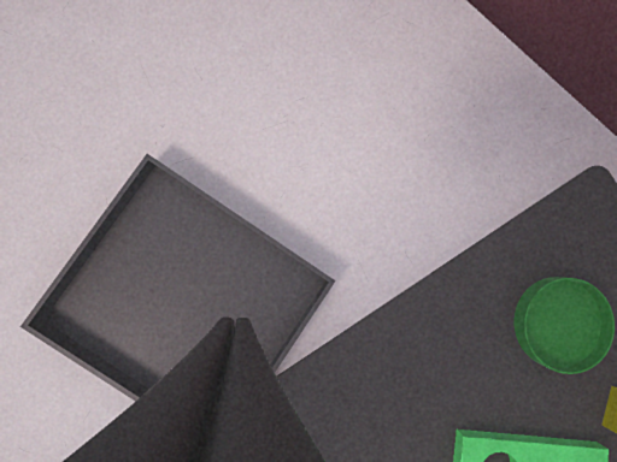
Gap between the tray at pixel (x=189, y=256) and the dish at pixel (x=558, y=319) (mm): 163
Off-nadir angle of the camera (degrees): 5
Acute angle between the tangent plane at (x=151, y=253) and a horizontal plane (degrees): 0
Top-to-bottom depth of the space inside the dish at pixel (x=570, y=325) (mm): 12
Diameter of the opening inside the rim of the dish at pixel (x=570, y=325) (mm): 77
